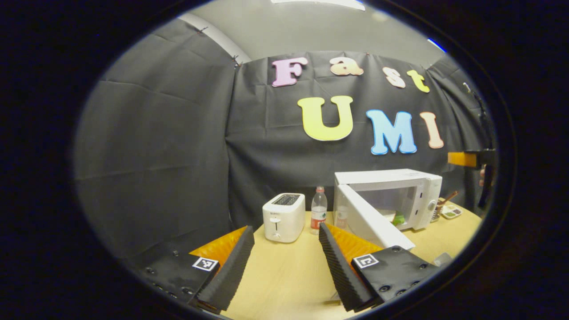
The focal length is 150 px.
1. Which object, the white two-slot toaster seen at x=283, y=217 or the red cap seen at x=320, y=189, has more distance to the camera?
That would be the red cap.
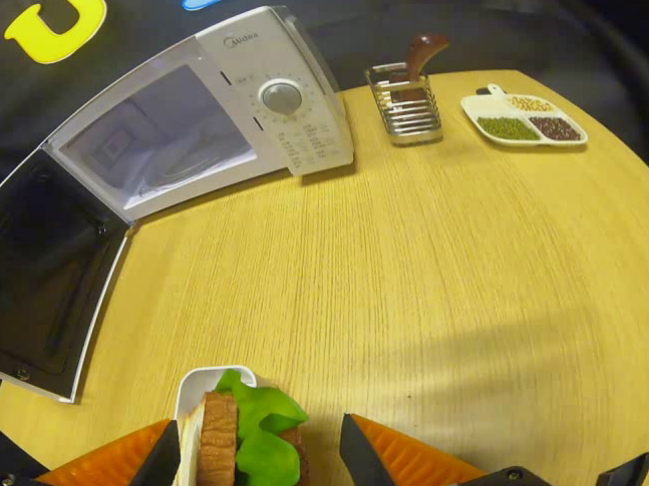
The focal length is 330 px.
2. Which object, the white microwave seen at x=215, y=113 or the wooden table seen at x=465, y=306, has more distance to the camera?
That would be the white microwave.
